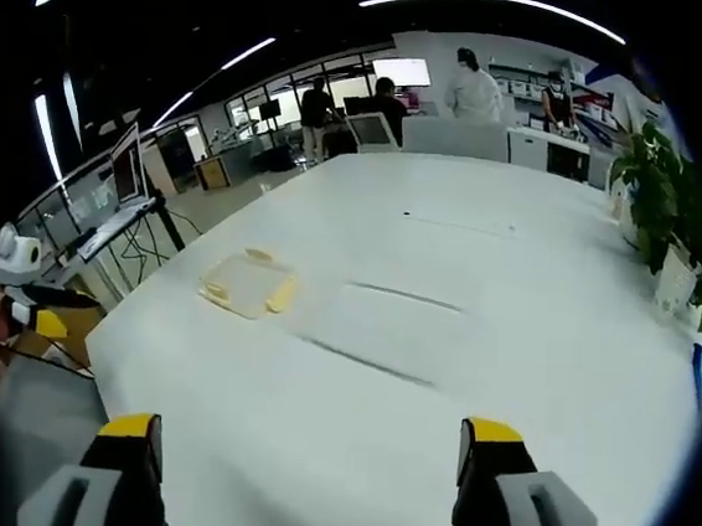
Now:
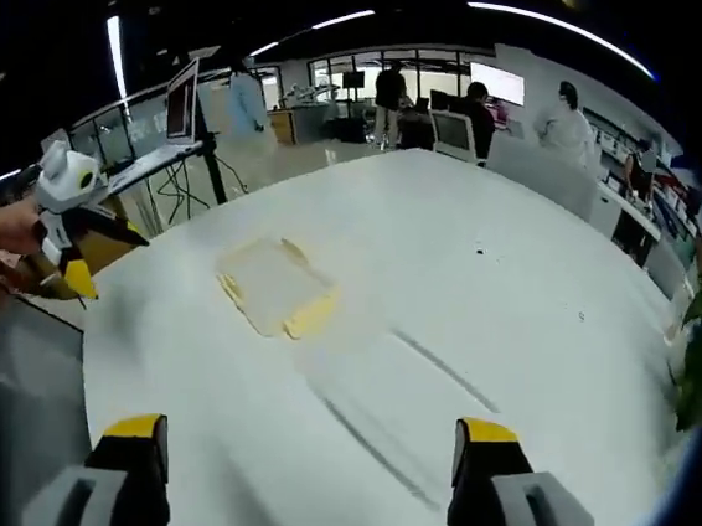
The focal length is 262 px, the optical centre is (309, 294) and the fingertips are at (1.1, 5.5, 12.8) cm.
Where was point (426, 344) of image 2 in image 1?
[382, 284]
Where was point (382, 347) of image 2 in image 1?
[347, 296]
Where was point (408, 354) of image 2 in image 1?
[370, 294]
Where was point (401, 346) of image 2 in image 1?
[362, 291]
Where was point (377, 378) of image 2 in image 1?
[351, 316]
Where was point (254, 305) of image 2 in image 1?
[238, 301]
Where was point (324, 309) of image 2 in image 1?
[293, 287]
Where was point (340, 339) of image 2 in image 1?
[312, 301]
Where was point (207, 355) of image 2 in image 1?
[210, 346]
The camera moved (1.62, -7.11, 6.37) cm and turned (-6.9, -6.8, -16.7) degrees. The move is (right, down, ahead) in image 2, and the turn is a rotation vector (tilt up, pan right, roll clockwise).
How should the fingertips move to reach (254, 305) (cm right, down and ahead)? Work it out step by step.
Match in image 1: (238, 301)
Lens distortion: small
Corrected for the turn = (238, 301) rotated by (6.9, 6.8, 16.7) degrees = (275, 254)
Shift in y = 254 - 305 = -51 px
Pixels from centre = 254 - 294 = -40 px
Depth = (focal length * move down - pixels from centre * move ahead) / shift = (262 * (-7.11) - (-40) * 6.37) / (-51) = (-1862.82 - (-254.8)) / (-51) = -1608.02 / (-51) = 31.5 cm
Right of the camera = (x - centre x) * depth / focal length = (254 - 309) * 31.5 / 262 = -6.6 cm
Down from the camera = (y - centre y) * depth / focal length = (305 - 294) * 31.5 / 262 = 1.3 cm
Offset = (right, down, depth) - fingertips = (-6.6, 1.3, 31.5) - (1.1, 5.5, 12.8) = (-7.7, -4.2, 18.7) cm
If I closed now, would that point be between the fingertips? no
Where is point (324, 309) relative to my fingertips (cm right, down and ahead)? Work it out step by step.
Match in image 1: (293, 287)
Lens distortion: small
Corrected for the turn = (293, 287) rotated by (6.9, 6.8, 16.7) degrees = (331, 256)
Shift in y = 256 - 309 = -53 px
Pixels from centre = 256 - 294 = -38 px
Depth = (focal length * move down - pixels from centre * move ahead) / shift = (262 * (-7.11) - (-38) * 6.37) / (-53) = (-1862.82 - (-242.06)) / (-53) = -1620.76 / (-53) = 30.6 cm
Right of the camera: about 1.8 cm
Down from the camera: about 1.9 cm
Offset = (right, down, depth) - fingertips = (1.8, 1.9, 30.6) - (1.1, 5.5, 12.8) = (0.7, -3.6, 17.8) cm
If I closed now, would that point be between the fingertips? no
